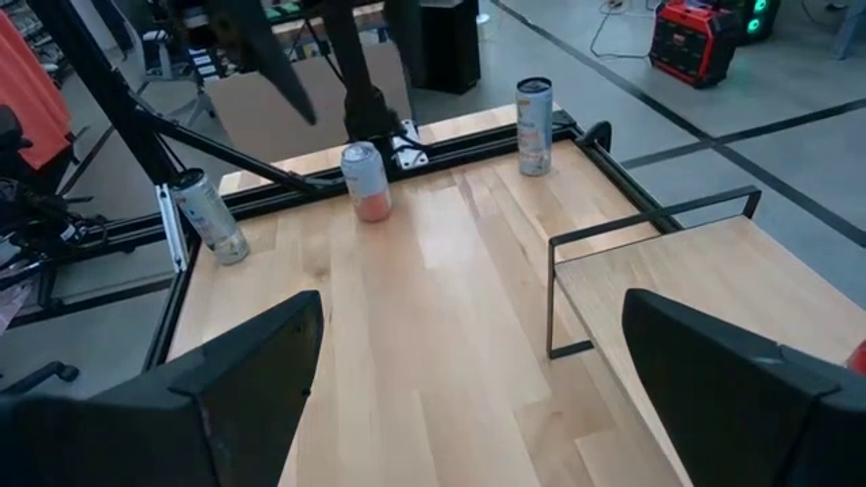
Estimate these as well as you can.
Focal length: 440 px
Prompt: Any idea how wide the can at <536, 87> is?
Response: I'd put it at 5.4 centimetres.

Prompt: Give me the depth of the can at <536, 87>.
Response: 68.7 centimetres.

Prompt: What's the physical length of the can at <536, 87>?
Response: It measures roughly 16.1 centimetres.

